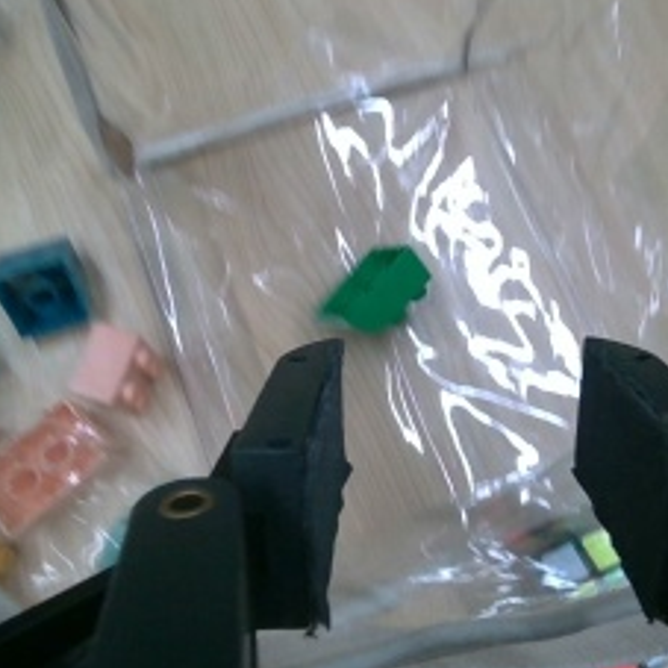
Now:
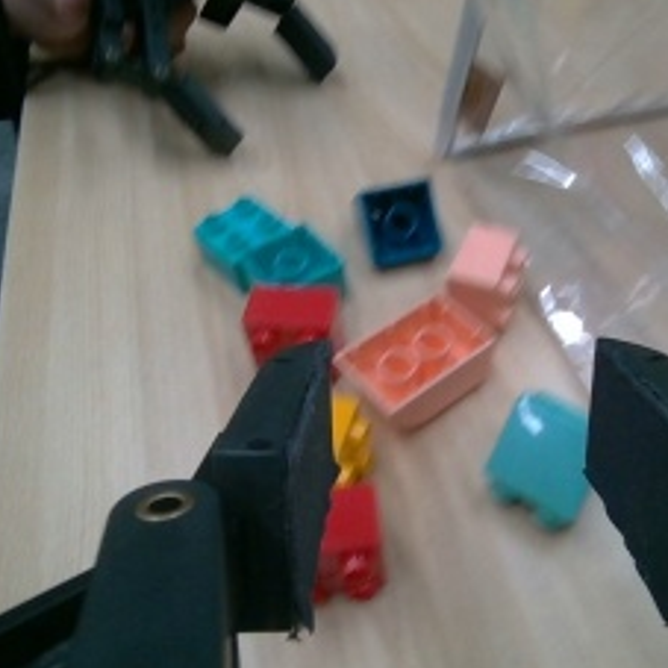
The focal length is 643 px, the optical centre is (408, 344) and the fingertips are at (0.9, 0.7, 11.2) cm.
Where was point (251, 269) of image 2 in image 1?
out of view
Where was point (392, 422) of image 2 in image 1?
[14, 544]
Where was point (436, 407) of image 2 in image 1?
[54, 522]
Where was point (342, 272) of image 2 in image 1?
out of view
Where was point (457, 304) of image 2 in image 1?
[80, 412]
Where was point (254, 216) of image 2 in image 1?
out of view
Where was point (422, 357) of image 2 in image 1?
[44, 473]
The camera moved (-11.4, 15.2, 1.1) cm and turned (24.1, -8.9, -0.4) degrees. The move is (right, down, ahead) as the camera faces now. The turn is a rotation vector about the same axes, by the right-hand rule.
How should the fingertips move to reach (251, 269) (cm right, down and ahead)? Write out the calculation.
Same point in image 1: out of view, so can't triangulate
Depth by eye ≈ 25.4 cm
Right of the camera = (x − centre x) × depth / focal length = (251 − 408) × 25.4 / 643 = -6.2 cm
Down from the camera = (y − centre y) × depth / focal length = (269 − 344) × 25.4 / 643 = -3.0 cm
From the fingertips = (right, down, depth) − fingertips = (-6.2, -3.0, 25.4) − (0.9, 0.7, 11.2) = (-7.1, -3.7, 14.2) cm
Is that point where the fingertips would close? no
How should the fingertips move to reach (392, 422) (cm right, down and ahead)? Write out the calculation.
Same point in image 1: (14, 544)
Lens distortion: small
Without the rotation = (14, 544) rotated by (-24.1, 8.9, 0.4) degrees = (61, 868)
Parallax in y = 868 − 422 = 446 px
Pixels from centre = 868 − 344 = 524 px
Depth = (focal length × move down − pixels from centre × move ahead) / parallax = (643 × 15.2 − 524 × 1.1) / 446 = (9773.6 − 576.4) / 446 = 9197.2 / 446 = 20.6 cm
Right of the camera = (x − centre x) × depth / focal length = (392 − 408) × 20.6 / 643 = -0.5 cm
Down from the camera = (y − centre y) × depth / focal length = (422 − 344) × 20.6 / 643 = 2.5 cm
From the fingertips = (right, down, depth) − fingertips = (-0.5, 2.5, 20.6) − (0.9, 0.7, 11.2) = (-1.4, 1.8, 9.4) cm
Is that point where the fingertips would close? no
